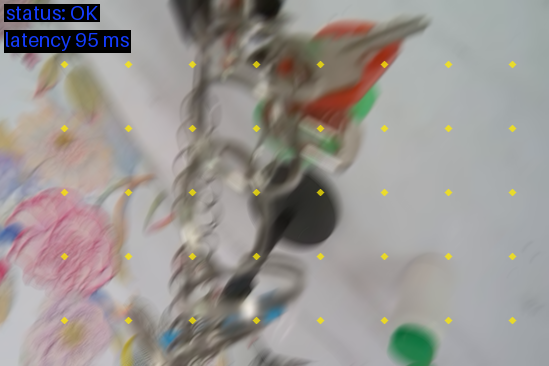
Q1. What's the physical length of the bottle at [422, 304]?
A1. around 11.4 cm

